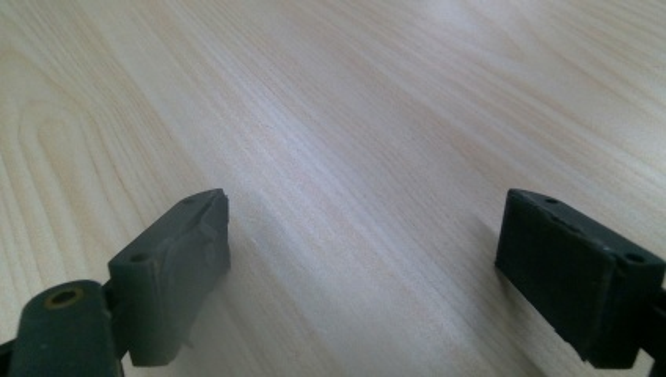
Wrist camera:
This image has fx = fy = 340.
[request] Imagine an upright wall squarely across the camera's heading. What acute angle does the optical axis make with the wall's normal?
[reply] Approx. 62°
